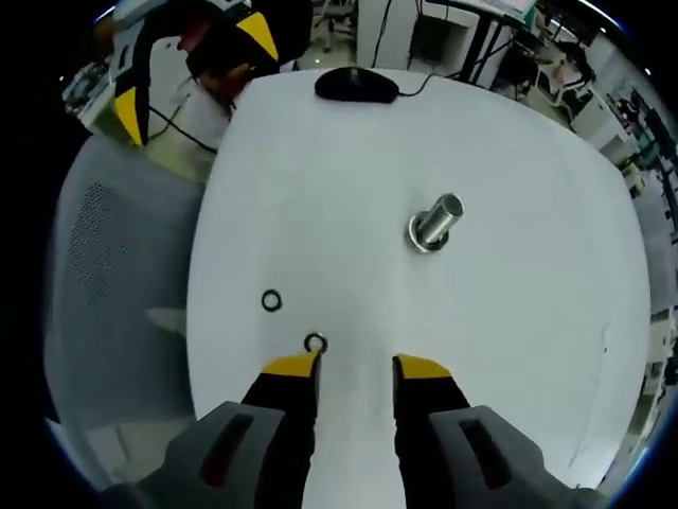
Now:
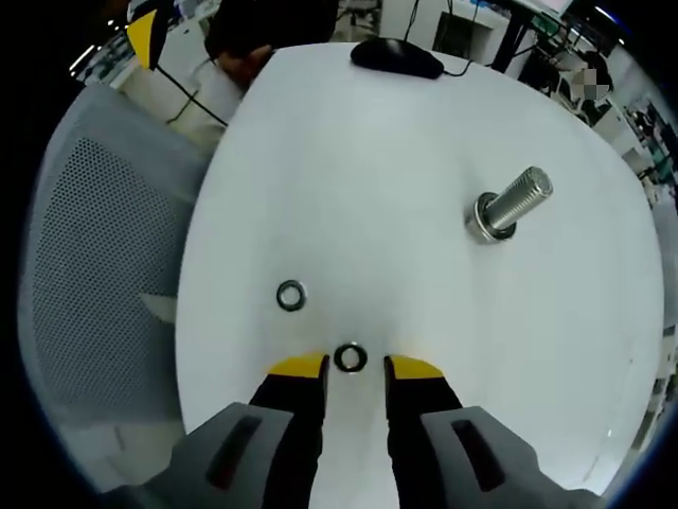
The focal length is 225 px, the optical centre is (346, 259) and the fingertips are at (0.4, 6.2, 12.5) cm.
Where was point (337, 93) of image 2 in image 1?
[302, 127]
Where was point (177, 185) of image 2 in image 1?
[177, 216]
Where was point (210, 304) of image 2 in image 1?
[214, 311]
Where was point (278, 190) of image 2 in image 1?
[258, 220]
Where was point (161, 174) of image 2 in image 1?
[163, 208]
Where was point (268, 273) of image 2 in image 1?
[255, 284]
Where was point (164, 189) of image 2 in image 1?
[167, 220]
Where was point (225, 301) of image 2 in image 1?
[225, 308]
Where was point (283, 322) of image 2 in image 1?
[268, 322]
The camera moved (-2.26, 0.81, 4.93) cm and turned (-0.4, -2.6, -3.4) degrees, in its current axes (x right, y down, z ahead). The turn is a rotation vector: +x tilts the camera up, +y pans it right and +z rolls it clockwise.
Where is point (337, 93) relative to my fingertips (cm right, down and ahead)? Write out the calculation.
Same point in image 1: (302, 127)
Lens distortion: too large to triangulate
Depth ≈ 18.0 cm
Right of the camera ≈ -0.9 cm
Down from the camera ≈ -16.5 cm
From the fingertips = (right, down, depth) − fingertips = (-0.9, -16.5, 18.0) − (0.4, 6.2, 12.5) = (-1.3, -22.7, 5.5) cm
If I closed now, would that point be between the fingertips? no
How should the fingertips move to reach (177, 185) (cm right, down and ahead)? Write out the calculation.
Same point in image 1: (177, 216)
Lens distortion: too large to triangulate
Depth ≈ 15.2 cm
Right of the camera ≈ -15.2 cm
Down from the camera ≈ -6.7 cm
From the fingertips = (right, down, depth) − fingertips = (-15.2, -6.7, 15.2) − (0.4, 6.2, 12.5) = (-15.6, -12.9, 2.7) cm
If I closed now, would that point be between the fingertips? no
